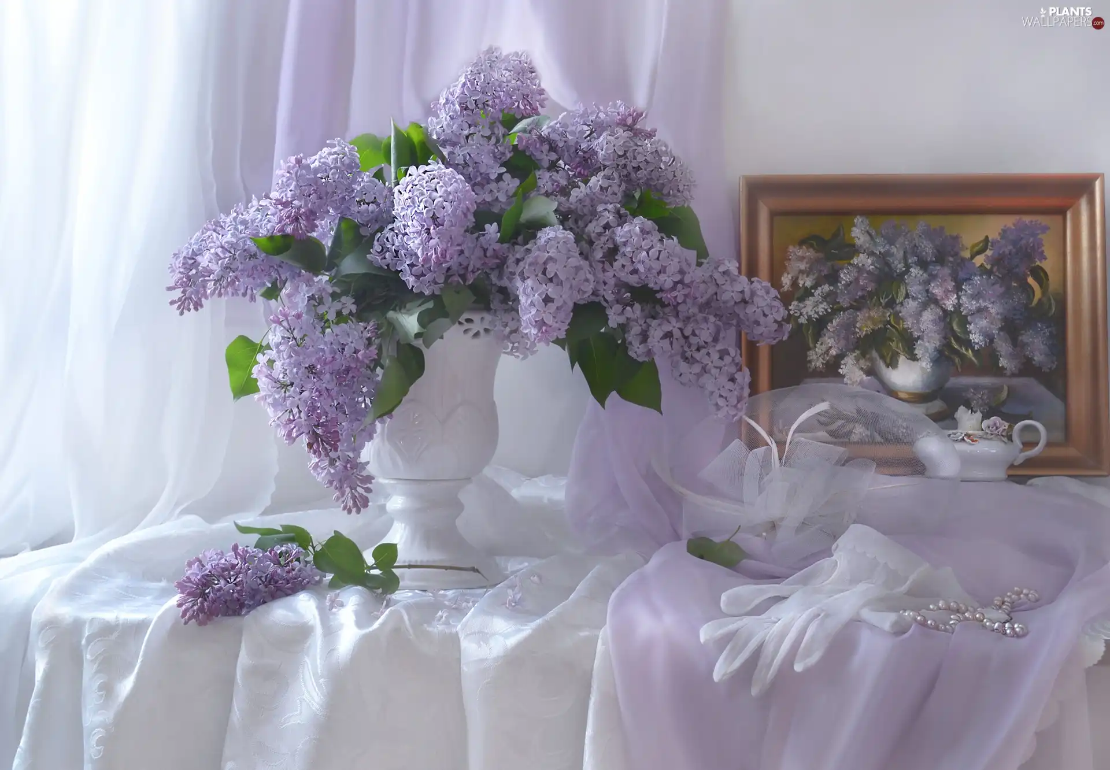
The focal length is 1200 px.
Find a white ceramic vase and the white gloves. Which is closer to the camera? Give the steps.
White ceramic vase: pixel (441, 456), depth ≈ 109.4 cm
White gloves: pixel (826, 604), depth ≈ 95.2 cm
Compare the depths: 95.2 < 109.4
Closer to the camera: white gloves
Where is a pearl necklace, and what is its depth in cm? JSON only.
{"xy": [979, 614], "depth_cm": 96.3}
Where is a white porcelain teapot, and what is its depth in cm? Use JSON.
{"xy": [979, 448], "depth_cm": 128.2}
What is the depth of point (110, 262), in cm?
132.1
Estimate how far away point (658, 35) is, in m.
1.33
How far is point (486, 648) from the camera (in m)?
0.96
